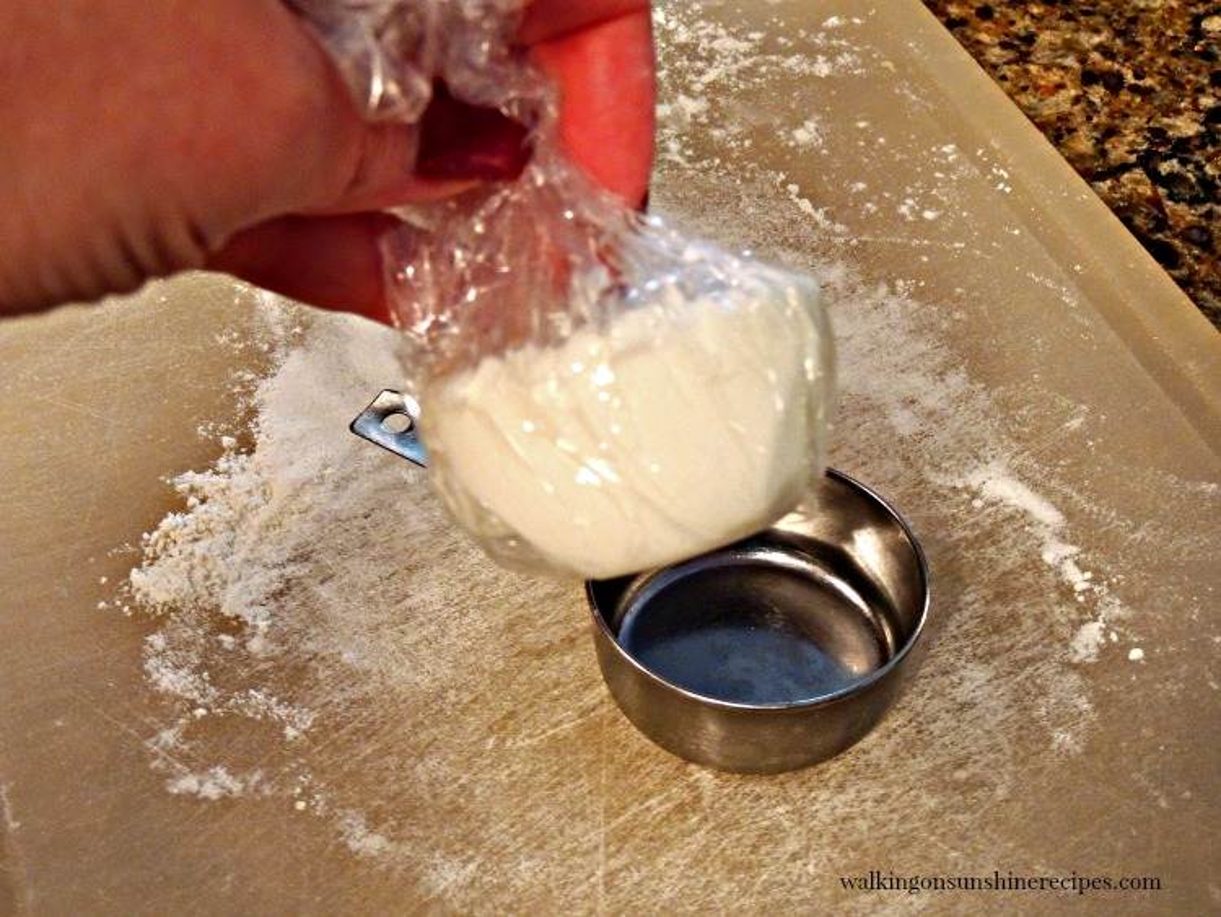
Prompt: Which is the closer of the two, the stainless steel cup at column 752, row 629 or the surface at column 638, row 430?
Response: surface at column 638, row 430

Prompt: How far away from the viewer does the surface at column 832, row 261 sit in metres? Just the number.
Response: 0.446

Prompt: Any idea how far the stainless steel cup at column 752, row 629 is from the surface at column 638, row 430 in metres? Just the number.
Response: 0.091

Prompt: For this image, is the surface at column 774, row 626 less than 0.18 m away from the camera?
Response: no

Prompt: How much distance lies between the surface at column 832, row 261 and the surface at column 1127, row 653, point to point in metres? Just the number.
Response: 0.121

